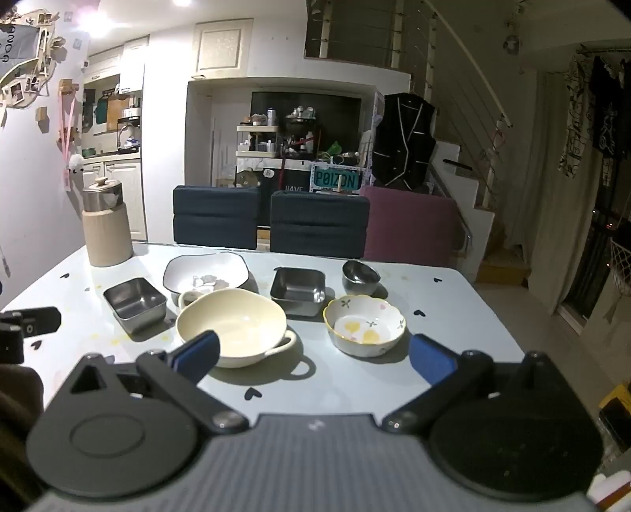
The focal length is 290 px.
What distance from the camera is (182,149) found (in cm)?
196.5

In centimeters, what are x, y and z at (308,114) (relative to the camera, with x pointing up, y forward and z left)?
(116.3, 198.2, 6.8)

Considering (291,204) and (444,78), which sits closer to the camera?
(291,204)

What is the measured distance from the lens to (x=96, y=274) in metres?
0.593

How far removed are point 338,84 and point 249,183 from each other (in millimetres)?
1035

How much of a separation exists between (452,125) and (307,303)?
2.057 m

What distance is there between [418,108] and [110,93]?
2.998m

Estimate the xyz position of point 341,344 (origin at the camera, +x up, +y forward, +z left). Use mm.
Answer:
(-120, 459, -39)

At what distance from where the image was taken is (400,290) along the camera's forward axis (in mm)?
686

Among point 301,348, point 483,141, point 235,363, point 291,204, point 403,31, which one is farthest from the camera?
point 483,141

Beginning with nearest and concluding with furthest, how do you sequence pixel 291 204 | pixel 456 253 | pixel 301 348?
pixel 301 348 → pixel 291 204 → pixel 456 253

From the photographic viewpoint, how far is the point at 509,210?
2400 mm

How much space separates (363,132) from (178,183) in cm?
156.3

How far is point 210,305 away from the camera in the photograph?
1.619 ft

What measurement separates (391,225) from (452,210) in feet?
1.736

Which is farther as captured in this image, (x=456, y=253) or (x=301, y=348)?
(x=456, y=253)

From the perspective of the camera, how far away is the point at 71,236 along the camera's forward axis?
3.331 feet

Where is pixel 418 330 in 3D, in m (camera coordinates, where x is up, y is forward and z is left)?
(-0.120, 0.548, -0.200)

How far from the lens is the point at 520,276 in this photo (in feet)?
7.883

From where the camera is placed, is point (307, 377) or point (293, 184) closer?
point (307, 377)

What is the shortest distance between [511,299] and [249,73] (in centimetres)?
281.2

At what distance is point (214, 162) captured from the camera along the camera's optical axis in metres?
2.453

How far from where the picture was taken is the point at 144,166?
6.608ft
